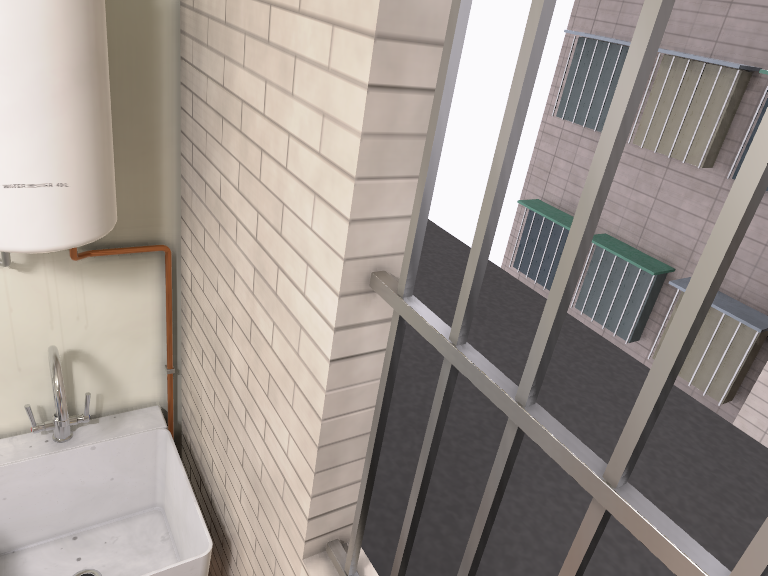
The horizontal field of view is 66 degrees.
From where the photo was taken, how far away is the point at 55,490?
168.8 centimetres

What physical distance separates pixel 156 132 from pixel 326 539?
1.060m

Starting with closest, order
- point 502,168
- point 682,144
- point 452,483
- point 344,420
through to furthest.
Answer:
point 502,168 < point 344,420 < point 452,483 < point 682,144

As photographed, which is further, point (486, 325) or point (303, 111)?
point (486, 325)

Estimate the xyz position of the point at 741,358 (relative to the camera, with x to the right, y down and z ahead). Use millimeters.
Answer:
(4507, 889, 7388)

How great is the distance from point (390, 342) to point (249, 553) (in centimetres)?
89.5

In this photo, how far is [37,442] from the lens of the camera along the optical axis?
1666mm

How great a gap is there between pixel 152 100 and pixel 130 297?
0.556m

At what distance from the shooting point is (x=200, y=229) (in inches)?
58.04

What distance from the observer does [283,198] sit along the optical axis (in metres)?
1.002

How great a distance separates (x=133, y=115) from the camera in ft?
4.739

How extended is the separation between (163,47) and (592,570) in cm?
265.7

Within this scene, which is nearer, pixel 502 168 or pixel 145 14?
pixel 502 168

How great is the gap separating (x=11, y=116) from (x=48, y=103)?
65 mm

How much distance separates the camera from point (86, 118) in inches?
44.45

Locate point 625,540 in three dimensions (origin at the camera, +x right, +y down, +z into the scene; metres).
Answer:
(1.160, 1.213, 2.815)

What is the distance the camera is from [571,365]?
4.145 meters

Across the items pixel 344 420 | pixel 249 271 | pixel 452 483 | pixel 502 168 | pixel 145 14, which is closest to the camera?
pixel 502 168

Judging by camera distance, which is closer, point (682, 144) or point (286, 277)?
point (286, 277)

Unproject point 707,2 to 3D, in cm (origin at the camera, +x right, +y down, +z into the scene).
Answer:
(411.4, -363.0, 745.2)

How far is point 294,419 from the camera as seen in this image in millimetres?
1084

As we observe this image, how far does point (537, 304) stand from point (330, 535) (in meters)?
4.032

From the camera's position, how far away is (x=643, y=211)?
8.562 m
